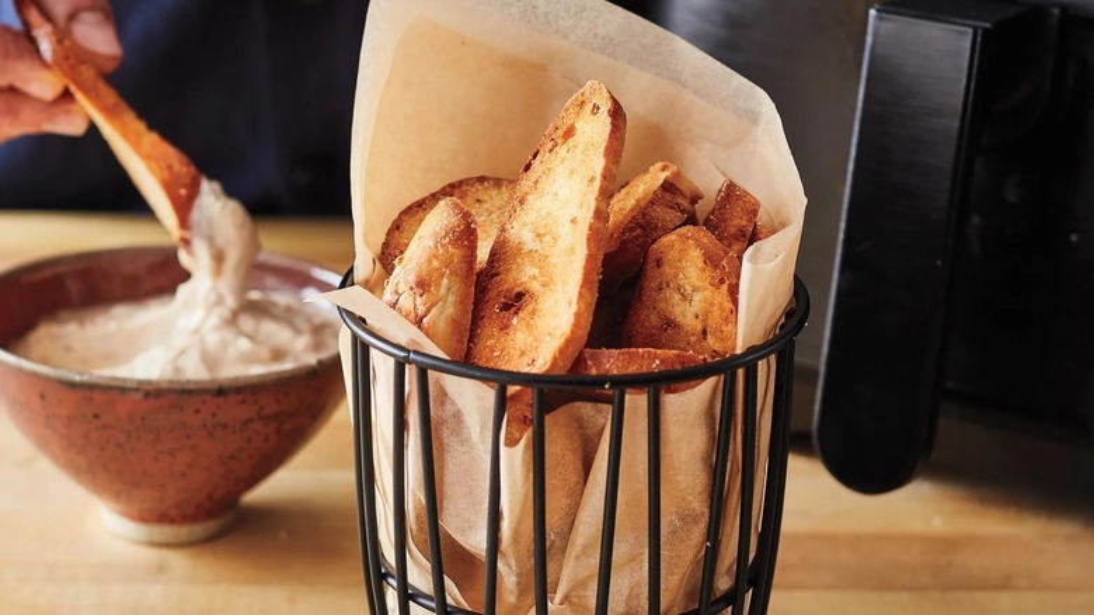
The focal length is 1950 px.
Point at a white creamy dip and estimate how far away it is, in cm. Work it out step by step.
Pixel: (192, 315)
Edges: (16, 351), (330, 315)
Size in the image = √((330 − 16)² + (351 − 315)²) = 316 px
Physical size ≈ 11.4 cm
Depth = focal length × physical size / size in the image = 1950 × 11.4 / 316 = 70.3 cm
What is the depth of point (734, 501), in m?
0.549
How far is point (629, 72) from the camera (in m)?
0.594
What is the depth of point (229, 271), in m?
0.708
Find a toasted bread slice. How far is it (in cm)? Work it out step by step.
Pixel: (551, 242)
Edges: (512, 368), (602, 84)
Size in the image = √((602 − 512)² + (368 − 84)²) = 298 px
Physical size ≈ 8.2 cm
Depth = focal length × physical size / size in the image = 1950 × 8.2 / 298 = 53.7 cm
